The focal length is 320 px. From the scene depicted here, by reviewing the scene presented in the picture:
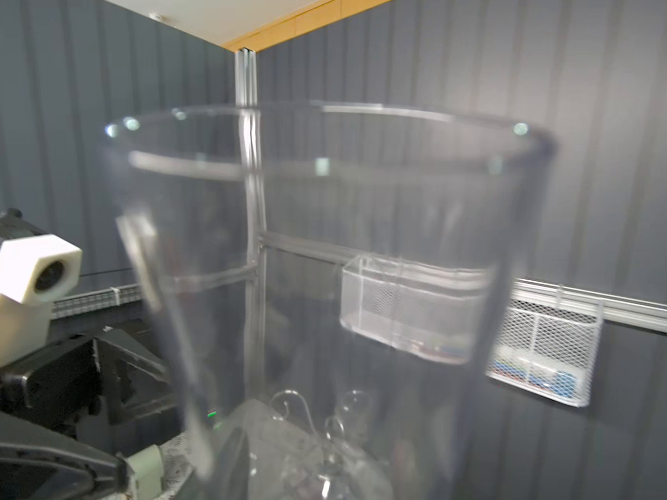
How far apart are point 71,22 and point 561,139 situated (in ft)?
2.88

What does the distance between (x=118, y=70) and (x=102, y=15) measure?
0.09m

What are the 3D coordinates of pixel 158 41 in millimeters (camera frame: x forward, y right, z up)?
(723, -394, 438)

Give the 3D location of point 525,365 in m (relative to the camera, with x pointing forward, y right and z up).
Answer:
(0.482, 0.284, -0.162)

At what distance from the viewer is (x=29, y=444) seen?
0.473ft

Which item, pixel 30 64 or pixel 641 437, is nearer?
pixel 641 437

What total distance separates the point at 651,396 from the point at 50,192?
105.0 cm

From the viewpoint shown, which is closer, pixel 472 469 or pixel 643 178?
pixel 643 178

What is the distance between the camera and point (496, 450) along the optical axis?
2.030 feet

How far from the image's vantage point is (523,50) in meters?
0.52

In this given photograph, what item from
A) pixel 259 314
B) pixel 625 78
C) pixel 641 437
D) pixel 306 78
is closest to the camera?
pixel 259 314

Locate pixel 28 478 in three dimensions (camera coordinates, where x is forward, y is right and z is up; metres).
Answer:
(0.160, -0.158, -0.111)

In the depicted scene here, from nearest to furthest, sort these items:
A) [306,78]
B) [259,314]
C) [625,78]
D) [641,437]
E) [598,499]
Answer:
1. [259,314]
2. [625,78]
3. [641,437]
4. [598,499]
5. [306,78]

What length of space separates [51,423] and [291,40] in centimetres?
84.7

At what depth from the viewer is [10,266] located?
16.2 cm

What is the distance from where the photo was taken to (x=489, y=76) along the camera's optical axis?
21.62 inches

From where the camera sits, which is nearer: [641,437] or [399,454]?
[399,454]

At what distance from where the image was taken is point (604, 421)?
20.09 inches

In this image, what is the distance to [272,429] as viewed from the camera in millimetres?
79

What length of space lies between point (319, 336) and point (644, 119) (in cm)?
55.3

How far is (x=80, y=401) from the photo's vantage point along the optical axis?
8.60 inches

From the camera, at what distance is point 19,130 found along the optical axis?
1.836ft

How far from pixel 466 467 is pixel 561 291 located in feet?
1.30
